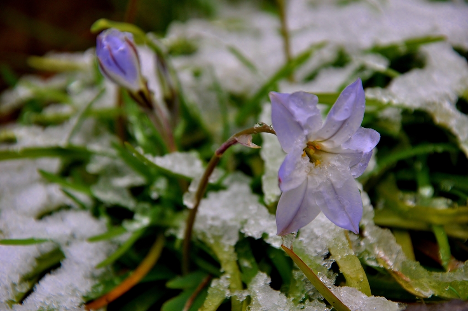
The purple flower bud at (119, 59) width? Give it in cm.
1.1 cm

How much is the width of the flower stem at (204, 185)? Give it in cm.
0.2 cm

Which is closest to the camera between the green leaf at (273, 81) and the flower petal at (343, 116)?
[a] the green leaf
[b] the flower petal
[b] the flower petal

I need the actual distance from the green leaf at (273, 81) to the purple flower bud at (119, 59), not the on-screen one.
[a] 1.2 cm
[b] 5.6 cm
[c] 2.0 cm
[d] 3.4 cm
[b] 5.6 cm

